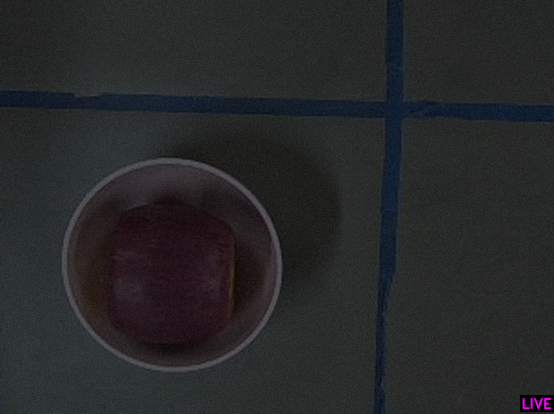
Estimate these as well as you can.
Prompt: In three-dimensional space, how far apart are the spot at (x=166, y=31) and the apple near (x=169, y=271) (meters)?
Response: 0.140 metres

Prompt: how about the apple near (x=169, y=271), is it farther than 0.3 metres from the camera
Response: Yes

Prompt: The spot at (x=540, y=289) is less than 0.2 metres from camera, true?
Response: No

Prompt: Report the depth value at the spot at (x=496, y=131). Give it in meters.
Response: 0.487 metres

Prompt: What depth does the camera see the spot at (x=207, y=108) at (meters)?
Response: 0.508 metres

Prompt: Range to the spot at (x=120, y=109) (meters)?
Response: 0.514 metres

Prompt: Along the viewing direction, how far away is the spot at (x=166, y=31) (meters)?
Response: 0.500 metres

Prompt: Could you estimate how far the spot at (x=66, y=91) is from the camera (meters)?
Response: 0.515 metres

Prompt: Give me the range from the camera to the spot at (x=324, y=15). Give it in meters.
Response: 0.486 metres

